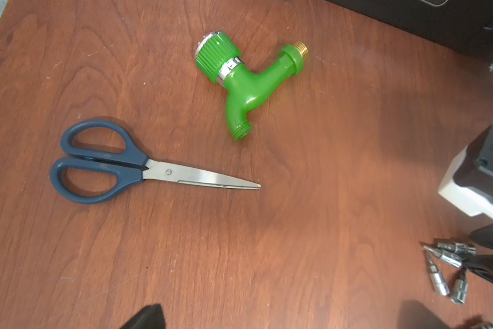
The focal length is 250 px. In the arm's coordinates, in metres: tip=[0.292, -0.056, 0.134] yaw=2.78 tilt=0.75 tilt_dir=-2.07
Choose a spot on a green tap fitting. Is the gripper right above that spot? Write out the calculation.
Green tap fitting: pixel (250, 88)
Going straight down, the gripper lands at: (265, 273)
Gap right in the picture ≈ -0.018 m
Gap up in the picture ≈ 0.147 m
Picture right, in the arm's axes = (cos(yaw), sin(yaw)) = (cos(2.78), sin(2.78)) = (-0.935, 0.354)
Picture up, in the arm's axes = (-sin(yaw), cos(yaw)) = (-0.354, -0.935)
Move = gap right × picture right + gap up × picture up = -0.018 × (-0.935, 0.354) + 0.147 × (-0.354, -0.935) = (-0.035, -0.144) m
Target = tip + move = (0.292, -0.056) + (-0.035, -0.144) = (0.257, -0.200) m
Distance to move = √((-0.035)² + (-0.144)²) = 0.148 m
Lined up (within 0.02 m)? 0.148 ≥ 0.02, so no
